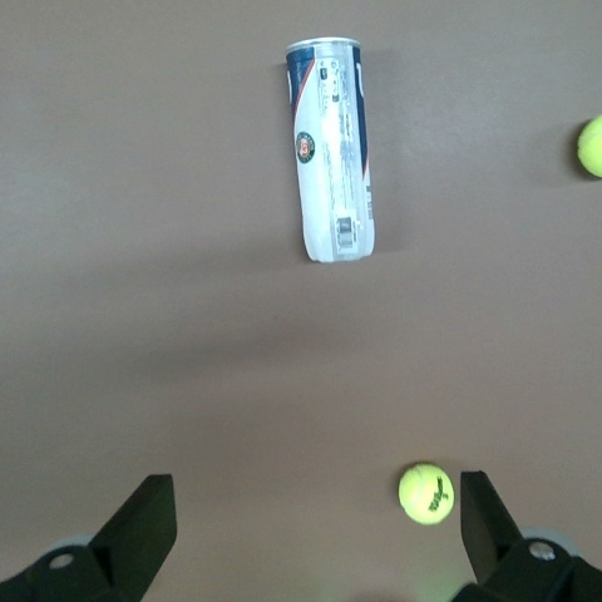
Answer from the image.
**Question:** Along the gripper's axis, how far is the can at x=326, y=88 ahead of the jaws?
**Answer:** approximately 31.7 centimetres

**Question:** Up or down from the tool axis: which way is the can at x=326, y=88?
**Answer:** up

